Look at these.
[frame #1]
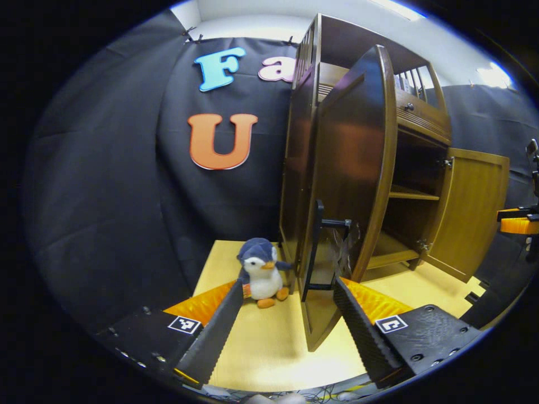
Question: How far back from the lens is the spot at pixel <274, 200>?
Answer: About 85.0 cm.

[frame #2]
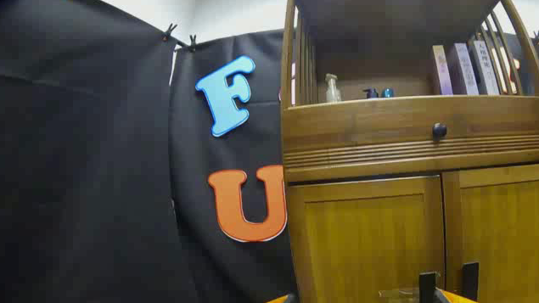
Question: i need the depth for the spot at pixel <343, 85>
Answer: About 80.8 cm.

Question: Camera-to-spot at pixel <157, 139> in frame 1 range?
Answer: About 64.6 cm.

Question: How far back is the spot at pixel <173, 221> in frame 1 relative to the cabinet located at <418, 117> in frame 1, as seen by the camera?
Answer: About 45.4 cm.

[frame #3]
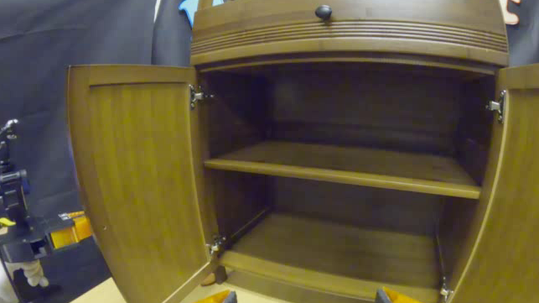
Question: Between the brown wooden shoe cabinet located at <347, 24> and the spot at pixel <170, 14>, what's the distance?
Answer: About 104.8 cm.

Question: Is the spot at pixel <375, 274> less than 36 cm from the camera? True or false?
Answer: False.

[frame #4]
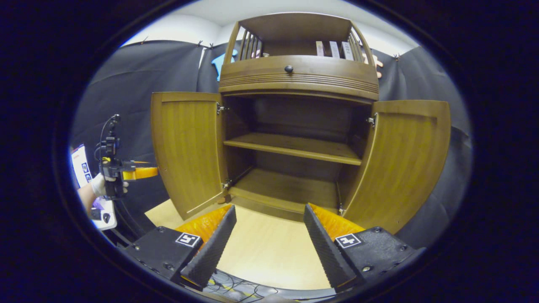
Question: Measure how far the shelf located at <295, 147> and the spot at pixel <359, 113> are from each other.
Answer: About 32.6 cm.

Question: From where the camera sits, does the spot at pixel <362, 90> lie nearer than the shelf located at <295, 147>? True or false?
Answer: True.

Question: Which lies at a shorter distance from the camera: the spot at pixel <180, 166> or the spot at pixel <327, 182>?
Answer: The spot at pixel <180, 166>.

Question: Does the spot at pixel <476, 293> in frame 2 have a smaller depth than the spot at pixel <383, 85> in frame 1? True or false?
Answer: False.

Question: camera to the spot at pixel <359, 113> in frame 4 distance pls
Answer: About 44.0 cm.

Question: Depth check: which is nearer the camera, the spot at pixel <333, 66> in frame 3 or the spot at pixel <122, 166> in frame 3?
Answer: The spot at pixel <122, 166> in frame 3.

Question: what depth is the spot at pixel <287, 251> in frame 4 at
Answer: About 38.4 cm.

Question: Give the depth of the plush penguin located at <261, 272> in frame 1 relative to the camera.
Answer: About 40.5 cm.

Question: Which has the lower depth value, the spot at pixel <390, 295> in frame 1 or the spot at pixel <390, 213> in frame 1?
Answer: The spot at pixel <390, 295> in frame 1.

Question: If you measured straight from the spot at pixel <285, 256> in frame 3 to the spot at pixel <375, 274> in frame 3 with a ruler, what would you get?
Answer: About 22.9 cm.

